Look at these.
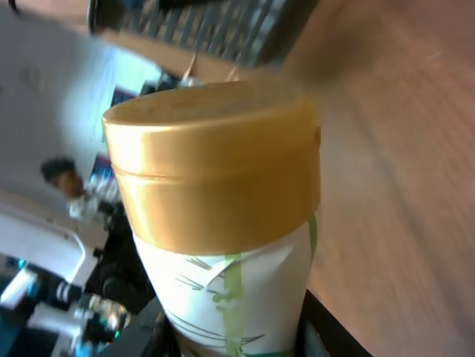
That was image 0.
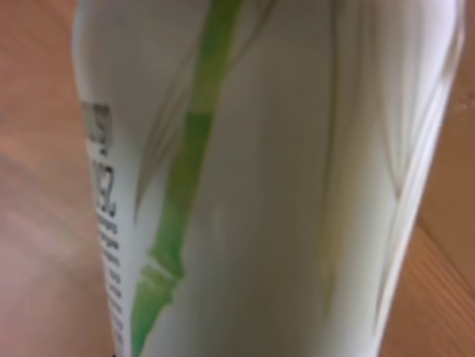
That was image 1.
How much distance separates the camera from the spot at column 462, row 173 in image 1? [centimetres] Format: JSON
{"value_cm": 31.3}

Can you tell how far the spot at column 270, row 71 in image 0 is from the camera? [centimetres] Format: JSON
{"value_cm": 57.8}

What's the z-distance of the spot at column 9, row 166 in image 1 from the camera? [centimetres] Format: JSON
{"value_cm": 25.4}

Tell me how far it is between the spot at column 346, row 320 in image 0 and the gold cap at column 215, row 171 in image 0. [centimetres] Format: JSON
{"value_cm": 20.3}

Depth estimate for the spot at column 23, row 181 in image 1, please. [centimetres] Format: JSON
{"value_cm": 25.6}

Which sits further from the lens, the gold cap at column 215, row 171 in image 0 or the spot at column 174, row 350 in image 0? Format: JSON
{"value": "spot at column 174, row 350 in image 0"}

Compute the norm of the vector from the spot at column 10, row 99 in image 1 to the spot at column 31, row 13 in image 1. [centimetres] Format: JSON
{"value_cm": 7.5}

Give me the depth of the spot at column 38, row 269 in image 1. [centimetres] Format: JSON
{"value_cm": 25.1}

